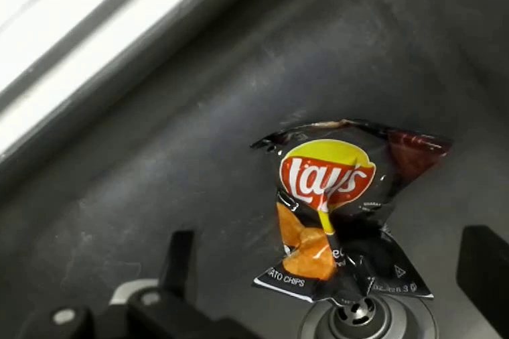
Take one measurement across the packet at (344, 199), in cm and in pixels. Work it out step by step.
Real span: about 12.4 cm
Opposite edges: (334, 301), (353, 120)
Span in the image = sqrt((353 - 334)^2 + (301 - 120)^2) = 182 px
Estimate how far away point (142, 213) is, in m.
0.374
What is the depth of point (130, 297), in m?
0.116
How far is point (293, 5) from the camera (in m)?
0.323
